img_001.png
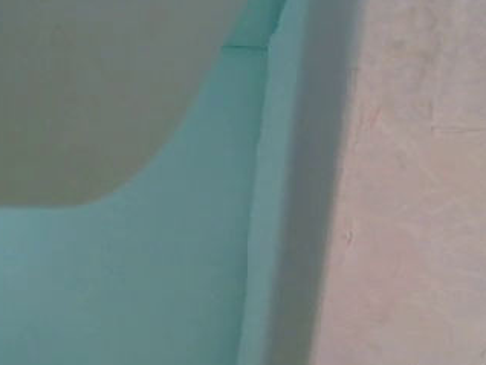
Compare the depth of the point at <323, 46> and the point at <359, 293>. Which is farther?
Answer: The point at <359, 293>.
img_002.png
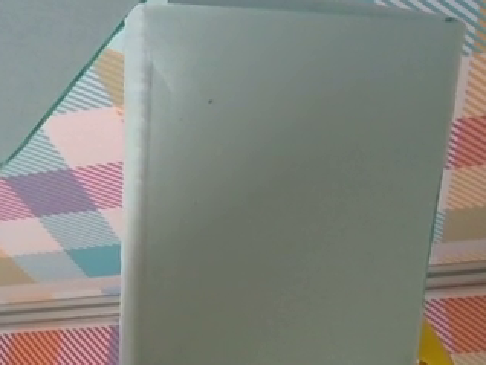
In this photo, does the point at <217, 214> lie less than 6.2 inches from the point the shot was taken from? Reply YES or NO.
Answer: YES.
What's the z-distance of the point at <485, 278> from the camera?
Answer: Around 34.4 inches.
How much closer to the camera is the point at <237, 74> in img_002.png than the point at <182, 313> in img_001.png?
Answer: 3.2 inches.
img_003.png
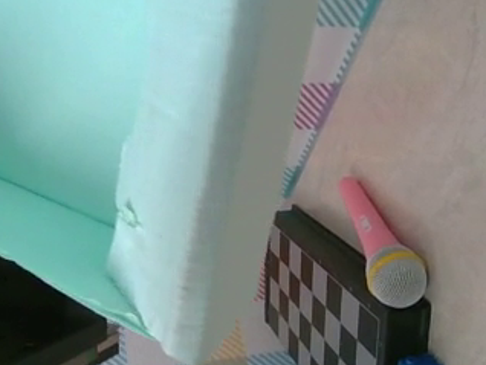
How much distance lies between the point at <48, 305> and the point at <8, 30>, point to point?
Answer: Around 3.6 inches.
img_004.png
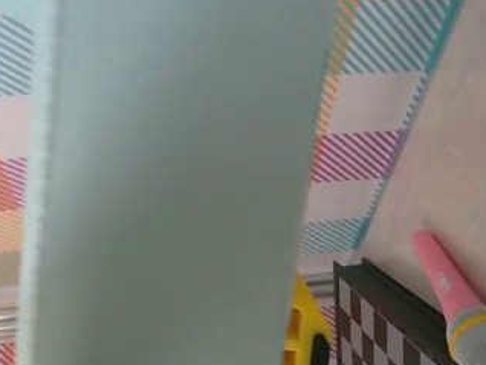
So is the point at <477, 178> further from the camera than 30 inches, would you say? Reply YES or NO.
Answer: NO.
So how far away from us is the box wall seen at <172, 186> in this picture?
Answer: Around 3.7 inches.
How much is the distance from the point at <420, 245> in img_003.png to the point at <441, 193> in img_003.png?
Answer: Around 2.3 inches.
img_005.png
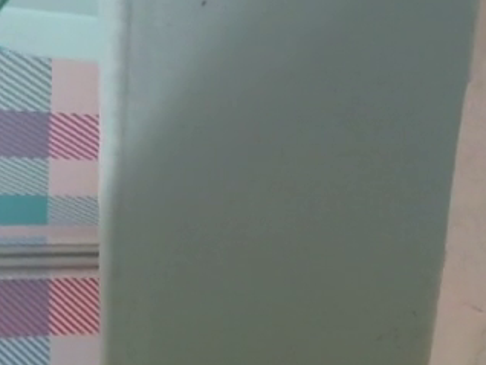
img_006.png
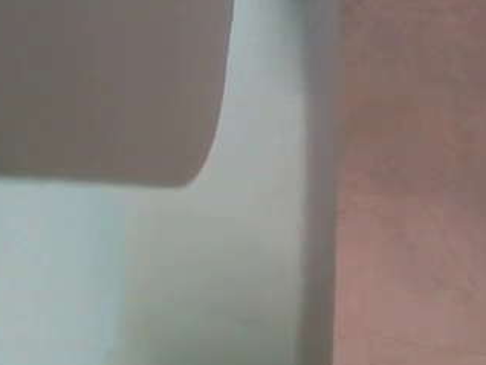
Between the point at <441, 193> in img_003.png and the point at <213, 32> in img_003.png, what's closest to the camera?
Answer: The point at <213, 32> in img_003.png.
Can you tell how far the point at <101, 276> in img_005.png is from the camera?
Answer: Around 2.7 inches.
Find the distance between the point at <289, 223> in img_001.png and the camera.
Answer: Around 2.8 inches.
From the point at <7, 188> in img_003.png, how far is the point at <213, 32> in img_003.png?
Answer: Around 4.3 inches.
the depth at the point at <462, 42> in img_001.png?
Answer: Around 8.4 inches.
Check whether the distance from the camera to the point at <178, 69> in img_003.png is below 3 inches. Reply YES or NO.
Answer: NO.
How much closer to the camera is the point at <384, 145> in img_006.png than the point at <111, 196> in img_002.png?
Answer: 16.4 inches.
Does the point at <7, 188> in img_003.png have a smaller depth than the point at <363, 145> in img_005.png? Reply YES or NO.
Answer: NO.
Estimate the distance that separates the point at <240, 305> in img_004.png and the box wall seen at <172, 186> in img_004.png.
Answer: Around 0.9 inches.
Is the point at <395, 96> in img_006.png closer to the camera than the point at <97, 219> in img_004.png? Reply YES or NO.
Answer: NO.
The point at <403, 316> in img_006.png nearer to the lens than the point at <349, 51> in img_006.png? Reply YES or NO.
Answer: YES.
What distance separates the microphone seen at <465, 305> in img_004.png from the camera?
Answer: Around 19.3 inches.
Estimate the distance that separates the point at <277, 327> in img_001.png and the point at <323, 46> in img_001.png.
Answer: Around 1.3 inches.
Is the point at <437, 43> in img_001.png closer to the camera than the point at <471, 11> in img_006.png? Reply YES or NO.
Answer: YES.
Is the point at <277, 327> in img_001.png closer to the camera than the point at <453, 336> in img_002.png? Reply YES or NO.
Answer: YES.
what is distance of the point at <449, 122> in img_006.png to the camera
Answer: Around 12.9 inches.
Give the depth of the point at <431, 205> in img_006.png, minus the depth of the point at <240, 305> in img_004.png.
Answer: 8.4 inches.
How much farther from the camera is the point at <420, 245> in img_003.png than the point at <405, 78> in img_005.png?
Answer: 18.5 inches.
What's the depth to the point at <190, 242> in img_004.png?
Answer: Around 3.7 inches.
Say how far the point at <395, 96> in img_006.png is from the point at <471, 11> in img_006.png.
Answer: Around 2.7 inches.
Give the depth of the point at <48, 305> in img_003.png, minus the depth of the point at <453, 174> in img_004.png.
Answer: -13.7 inches.
